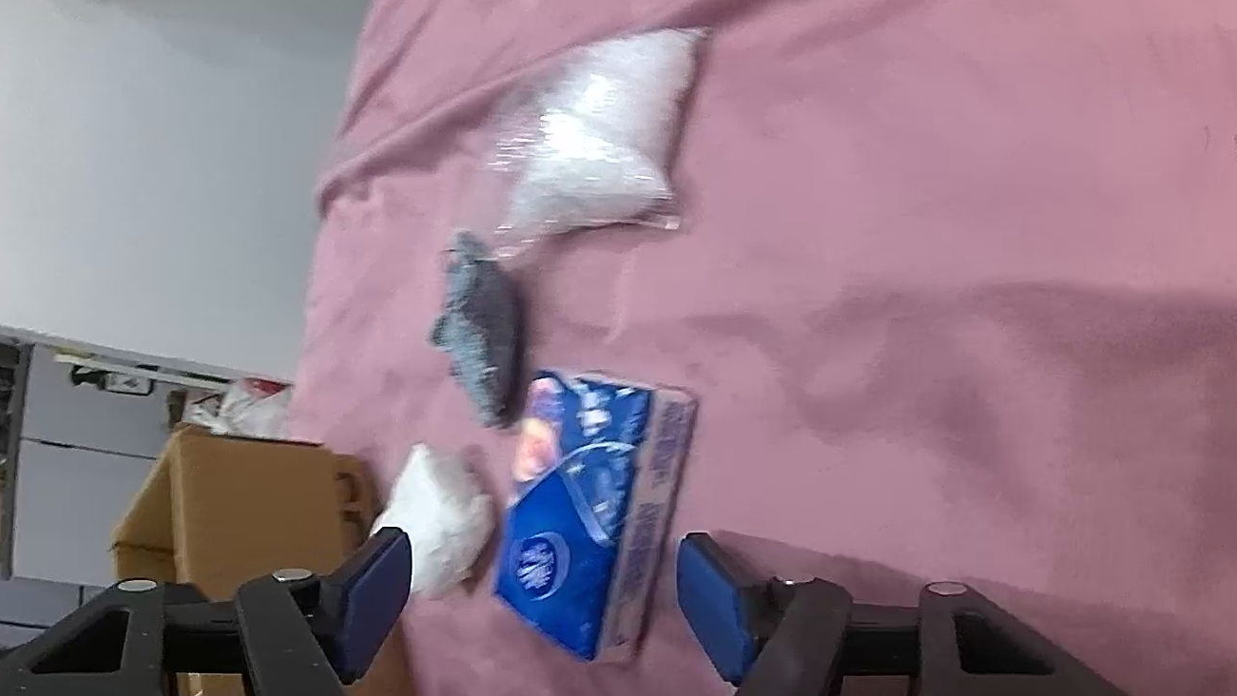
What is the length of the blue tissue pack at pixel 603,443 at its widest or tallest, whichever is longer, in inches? about 2.6 inches
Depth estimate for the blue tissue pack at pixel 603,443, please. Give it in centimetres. about 16.9 centimetres
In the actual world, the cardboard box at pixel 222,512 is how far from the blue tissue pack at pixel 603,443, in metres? about 0.164 metres
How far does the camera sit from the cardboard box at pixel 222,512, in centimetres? about 25.0 centimetres
